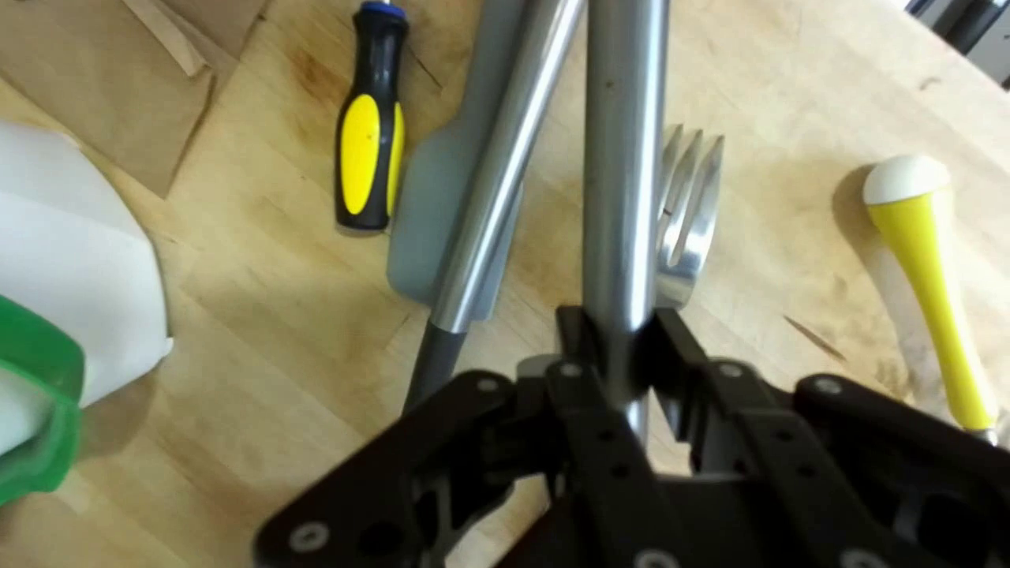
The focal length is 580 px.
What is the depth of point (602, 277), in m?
0.16
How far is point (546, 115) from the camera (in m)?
0.25
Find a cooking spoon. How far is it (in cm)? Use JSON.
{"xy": [626, 173], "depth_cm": 14.7}
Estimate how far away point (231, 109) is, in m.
0.27
